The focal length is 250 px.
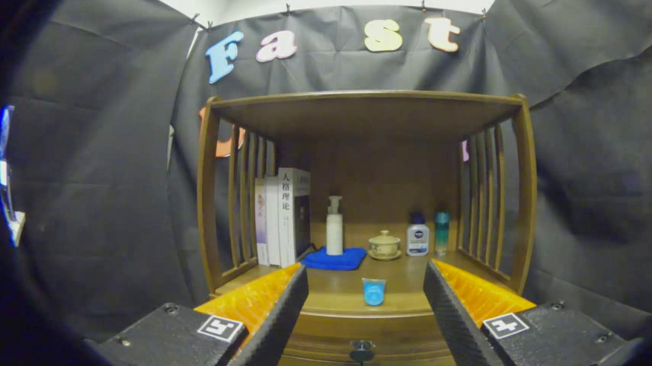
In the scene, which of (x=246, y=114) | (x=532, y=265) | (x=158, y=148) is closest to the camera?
(x=246, y=114)

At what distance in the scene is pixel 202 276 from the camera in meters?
1.205

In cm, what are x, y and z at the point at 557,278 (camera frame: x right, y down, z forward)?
(85.8, 46.6, 54.4)

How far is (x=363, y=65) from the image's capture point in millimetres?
1028

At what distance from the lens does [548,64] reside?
516mm

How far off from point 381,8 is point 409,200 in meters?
1.169

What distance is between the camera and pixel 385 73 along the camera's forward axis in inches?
39.88

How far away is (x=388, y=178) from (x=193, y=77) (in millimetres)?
1319

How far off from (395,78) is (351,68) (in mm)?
220

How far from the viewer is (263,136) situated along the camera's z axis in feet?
2.300

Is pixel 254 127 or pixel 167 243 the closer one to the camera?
pixel 254 127

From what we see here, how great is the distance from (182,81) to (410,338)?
170.0 centimetres

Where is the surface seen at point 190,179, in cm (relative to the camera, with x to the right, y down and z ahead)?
(-77.4, -0.6, 123.9)

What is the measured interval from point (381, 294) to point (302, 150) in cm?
62.0

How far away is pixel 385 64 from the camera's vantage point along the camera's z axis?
1.006 m

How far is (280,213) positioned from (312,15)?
4.059 feet

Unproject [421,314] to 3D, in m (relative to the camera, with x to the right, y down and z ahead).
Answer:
(0.155, 0.273, 0.350)

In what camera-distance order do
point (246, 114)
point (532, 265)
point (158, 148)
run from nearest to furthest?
point (246, 114) < point (532, 265) < point (158, 148)

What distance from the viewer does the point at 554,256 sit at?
0.591 m

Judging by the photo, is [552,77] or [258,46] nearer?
[552,77]

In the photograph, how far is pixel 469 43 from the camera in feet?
2.963

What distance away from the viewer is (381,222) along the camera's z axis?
0.827 meters

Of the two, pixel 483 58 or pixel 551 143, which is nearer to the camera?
pixel 551 143
